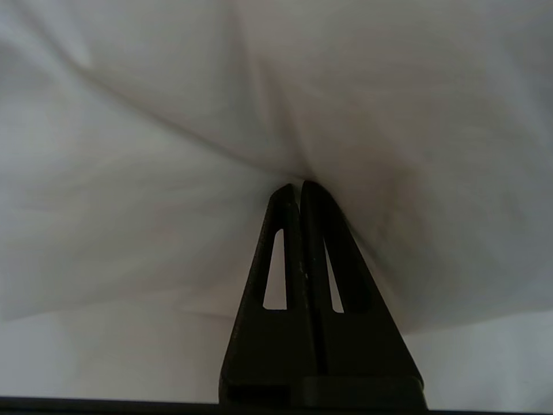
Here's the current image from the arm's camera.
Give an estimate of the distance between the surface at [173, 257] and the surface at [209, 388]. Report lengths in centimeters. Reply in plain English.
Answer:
Between the surface at [173, 257] and the surface at [209, 388], the distance is 5.7 cm.
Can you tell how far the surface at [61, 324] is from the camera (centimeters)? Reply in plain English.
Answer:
The surface at [61, 324] has a depth from the camera of 17.3 cm.
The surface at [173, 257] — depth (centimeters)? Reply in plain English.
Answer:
Relative to the camera, the surface at [173, 257] sits at a depth of 16.8 cm.
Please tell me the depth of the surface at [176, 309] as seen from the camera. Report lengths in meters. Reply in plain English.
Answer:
The z-distance from the camera to the surface at [176, 309] is 0.169 m.
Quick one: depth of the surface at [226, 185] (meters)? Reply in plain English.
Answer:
The estimated depth of the surface at [226, 185] from the camera is 0.160 m.
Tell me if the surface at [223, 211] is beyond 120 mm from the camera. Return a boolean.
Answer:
True
